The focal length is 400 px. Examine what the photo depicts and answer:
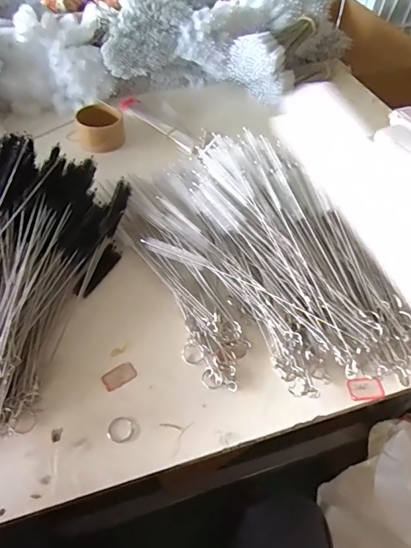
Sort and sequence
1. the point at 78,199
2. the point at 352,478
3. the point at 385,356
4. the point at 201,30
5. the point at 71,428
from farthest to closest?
the point at 201,30 → the point at 352,478 → the point at 78,199 → the point at 385,356 → the point at 71,428

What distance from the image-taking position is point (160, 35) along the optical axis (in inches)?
27.86

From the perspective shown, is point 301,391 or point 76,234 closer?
point 301,391

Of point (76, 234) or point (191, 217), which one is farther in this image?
point (191, 217)

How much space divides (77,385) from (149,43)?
0.592 m

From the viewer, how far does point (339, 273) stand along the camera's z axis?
48.2cm

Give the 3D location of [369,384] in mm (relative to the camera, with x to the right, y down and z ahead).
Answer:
(181, 122, 440)

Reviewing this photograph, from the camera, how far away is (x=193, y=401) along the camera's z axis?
426 millimetres

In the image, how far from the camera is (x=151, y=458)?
39.1 centimetres

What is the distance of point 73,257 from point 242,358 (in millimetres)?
234

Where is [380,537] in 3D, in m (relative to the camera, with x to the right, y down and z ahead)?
(0.254, 0.383, 0.580)

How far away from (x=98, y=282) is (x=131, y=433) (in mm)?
195

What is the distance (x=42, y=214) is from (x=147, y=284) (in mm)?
157

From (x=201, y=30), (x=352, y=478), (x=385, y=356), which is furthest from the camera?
(x=201, y=30)

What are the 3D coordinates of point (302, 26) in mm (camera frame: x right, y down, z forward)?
(185, -471, 759)

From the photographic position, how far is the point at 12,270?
44.3cm

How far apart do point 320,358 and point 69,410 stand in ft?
0.901

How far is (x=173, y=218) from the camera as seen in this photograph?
20.67 inches

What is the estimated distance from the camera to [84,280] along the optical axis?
490mm

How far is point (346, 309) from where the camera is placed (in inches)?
18.04

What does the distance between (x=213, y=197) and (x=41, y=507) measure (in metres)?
0.388

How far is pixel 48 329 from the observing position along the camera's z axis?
453mm

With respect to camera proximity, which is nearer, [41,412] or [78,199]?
[41,412]
